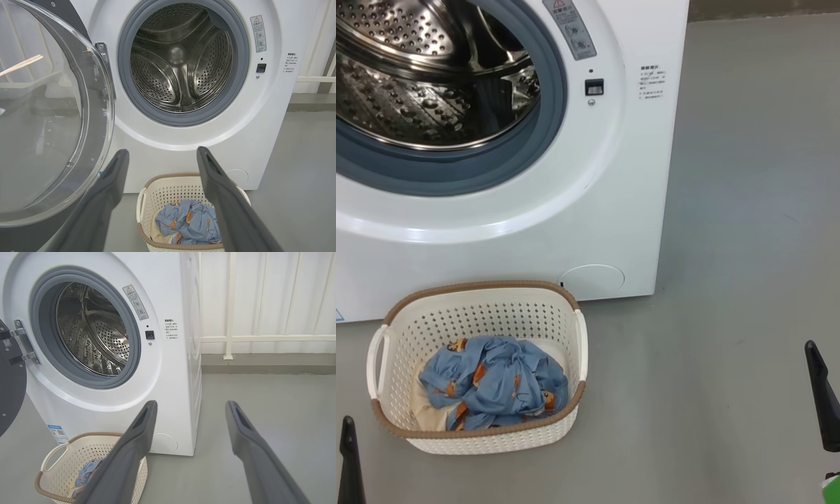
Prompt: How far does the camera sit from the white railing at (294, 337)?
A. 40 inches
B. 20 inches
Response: A

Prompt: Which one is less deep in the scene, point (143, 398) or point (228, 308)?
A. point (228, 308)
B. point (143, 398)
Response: B

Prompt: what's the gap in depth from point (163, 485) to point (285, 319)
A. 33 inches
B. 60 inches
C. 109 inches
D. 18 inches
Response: D

